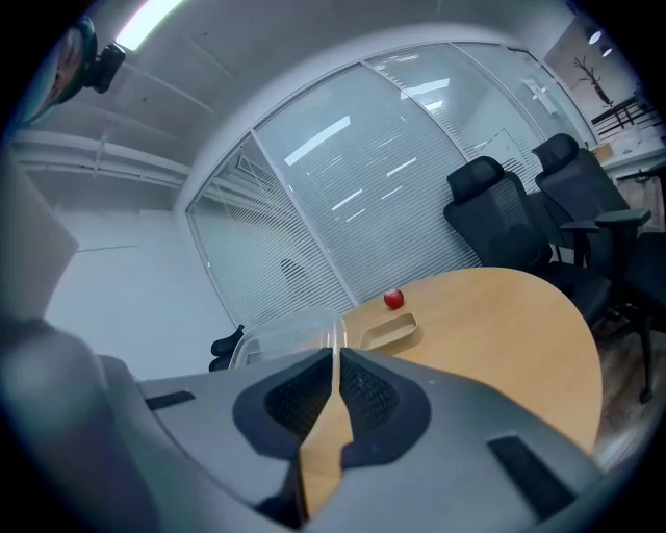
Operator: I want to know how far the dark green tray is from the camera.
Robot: There isn't a dark green tray in this view.
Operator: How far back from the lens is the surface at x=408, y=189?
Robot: I'd say 836mm.
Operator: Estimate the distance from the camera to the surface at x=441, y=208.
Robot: Its depth is about 802mm.
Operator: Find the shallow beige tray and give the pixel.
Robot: x=387, y=333
